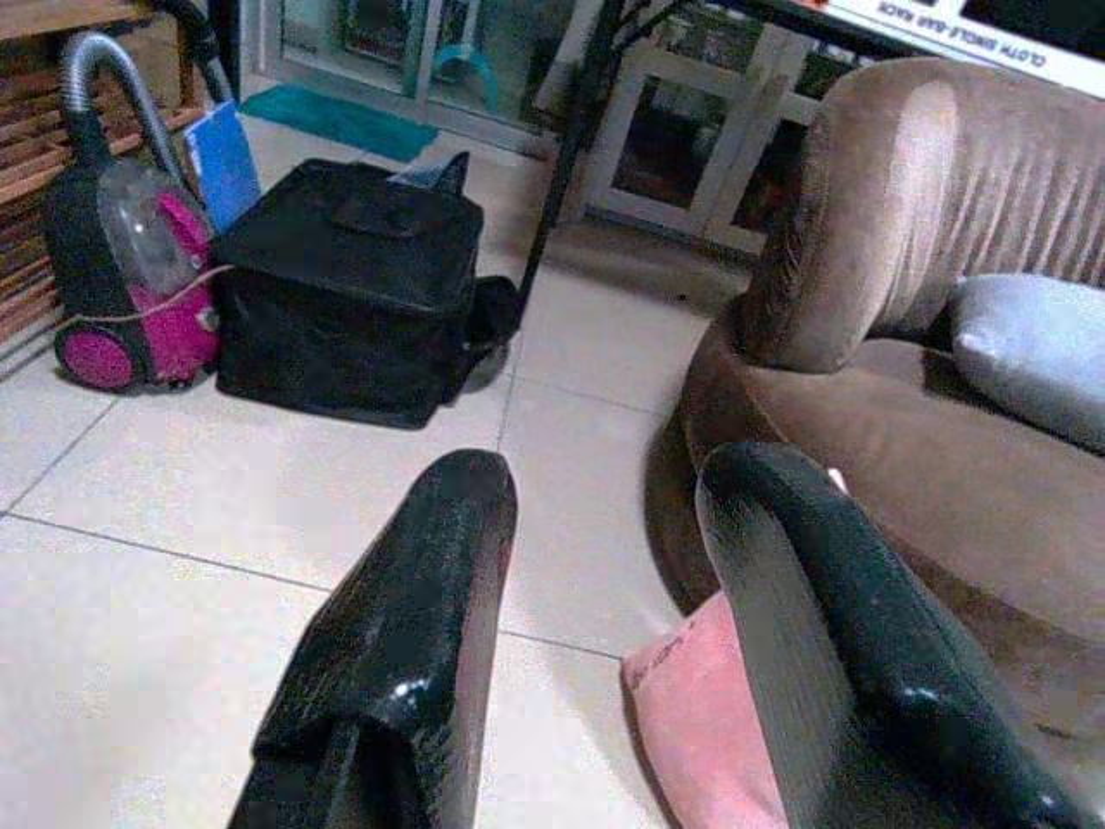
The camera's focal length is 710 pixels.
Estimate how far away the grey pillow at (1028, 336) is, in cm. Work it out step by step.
Physical size ≈ 18.4 cm
Opposite edges: (1028, 275), (1028, 420)
Apparent size = 420 - 275 = 145 px
Distance from the camera = focal length * physical size / apparent size = 710 * 18.4 / 145 = 90.1 cm
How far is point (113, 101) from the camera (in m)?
1.014
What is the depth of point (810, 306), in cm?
81.3
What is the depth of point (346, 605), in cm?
6.6
